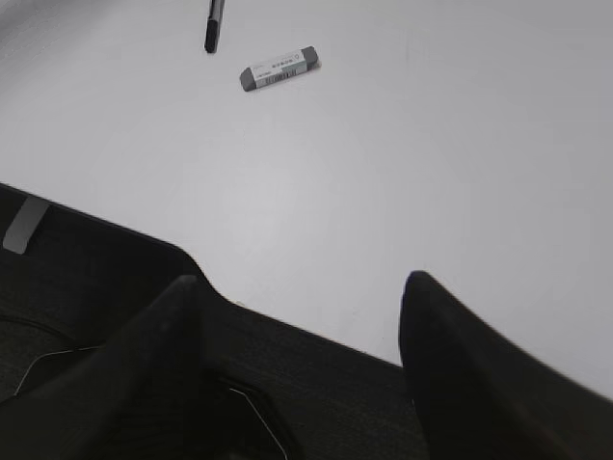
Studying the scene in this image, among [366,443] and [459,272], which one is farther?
[366,443]

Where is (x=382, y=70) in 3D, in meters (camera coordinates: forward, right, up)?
(0.377, 0.061, 0.128)

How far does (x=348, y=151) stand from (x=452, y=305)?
10.48 inches

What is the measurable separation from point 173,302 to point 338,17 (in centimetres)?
35.9

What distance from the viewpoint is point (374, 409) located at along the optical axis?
979 mm

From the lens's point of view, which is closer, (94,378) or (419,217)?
(94,378)

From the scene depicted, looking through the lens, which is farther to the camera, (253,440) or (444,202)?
(253,440)

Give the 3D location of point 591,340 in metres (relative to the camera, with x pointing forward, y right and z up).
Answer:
(0.304, 0.180, -0.070)

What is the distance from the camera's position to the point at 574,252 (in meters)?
0.322

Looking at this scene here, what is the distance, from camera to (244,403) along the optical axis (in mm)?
936

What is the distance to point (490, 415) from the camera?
72mm

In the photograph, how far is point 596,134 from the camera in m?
0.349

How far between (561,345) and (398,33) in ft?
0.869

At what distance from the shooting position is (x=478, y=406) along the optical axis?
76mm

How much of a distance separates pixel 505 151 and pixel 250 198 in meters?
0.192

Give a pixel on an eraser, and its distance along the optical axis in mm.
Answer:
(279, 67), 371 mm

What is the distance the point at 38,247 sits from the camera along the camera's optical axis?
1098 mm

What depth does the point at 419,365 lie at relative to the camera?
107 millimetres
